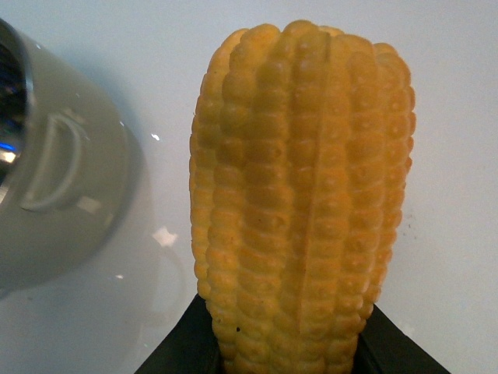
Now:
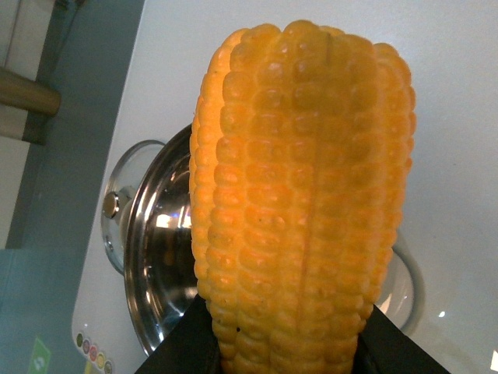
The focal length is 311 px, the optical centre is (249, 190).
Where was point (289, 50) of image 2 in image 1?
moved
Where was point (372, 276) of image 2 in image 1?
on the gripper
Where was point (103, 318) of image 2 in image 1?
out of view
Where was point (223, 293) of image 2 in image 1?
moved
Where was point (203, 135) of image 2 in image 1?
moved
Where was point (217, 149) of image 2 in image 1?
moved
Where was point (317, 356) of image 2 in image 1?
on the gripper
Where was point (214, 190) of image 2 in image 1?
moved
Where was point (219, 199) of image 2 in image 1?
moved
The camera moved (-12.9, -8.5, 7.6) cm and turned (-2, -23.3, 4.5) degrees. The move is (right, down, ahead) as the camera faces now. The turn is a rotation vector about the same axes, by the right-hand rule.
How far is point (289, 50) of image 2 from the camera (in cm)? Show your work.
Same point in image 1: it moved, so can't triangulate
Depth by eye: about 6.2 cm
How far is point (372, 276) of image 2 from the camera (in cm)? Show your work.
Same point in image 1: it moves with the camera, so can't triangulate
Depth by eye: about 6.4 cm
